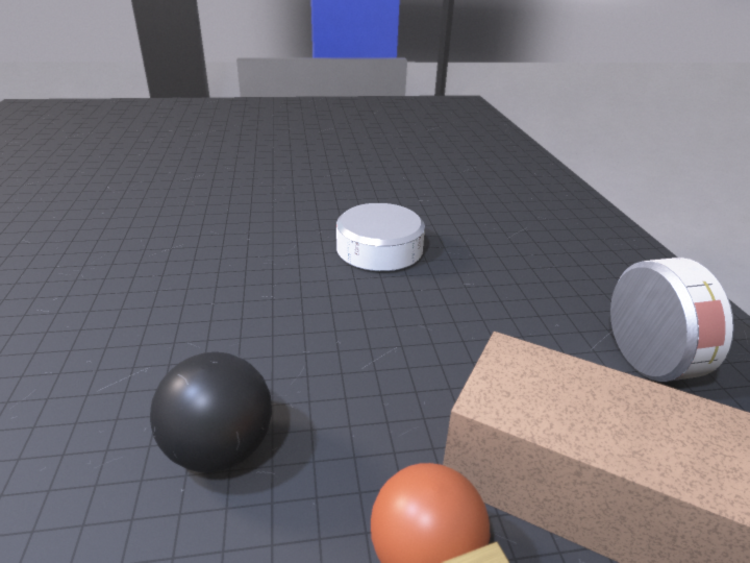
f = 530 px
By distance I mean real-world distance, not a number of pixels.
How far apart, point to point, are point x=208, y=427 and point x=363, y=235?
0.253m
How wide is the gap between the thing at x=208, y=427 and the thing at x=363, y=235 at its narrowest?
0.188m
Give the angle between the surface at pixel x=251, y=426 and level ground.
77°
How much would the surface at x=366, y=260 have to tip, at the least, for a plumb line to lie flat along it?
0°
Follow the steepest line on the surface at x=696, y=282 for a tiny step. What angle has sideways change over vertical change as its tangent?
72°
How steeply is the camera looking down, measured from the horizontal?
33°
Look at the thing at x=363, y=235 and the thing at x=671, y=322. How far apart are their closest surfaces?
0.173m
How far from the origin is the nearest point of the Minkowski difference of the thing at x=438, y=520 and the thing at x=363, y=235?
0.240m
